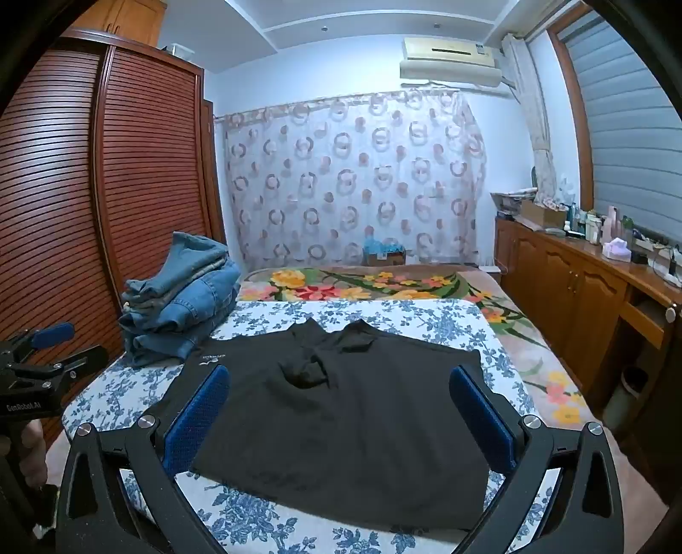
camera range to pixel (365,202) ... 2.10 meters.
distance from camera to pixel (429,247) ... 2.11 meters.
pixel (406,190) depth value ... 2.01 meters.
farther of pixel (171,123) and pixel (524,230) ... Pixel (524,230).
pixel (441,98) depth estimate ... 1.67 meters.
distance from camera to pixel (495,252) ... 2.01 meters.
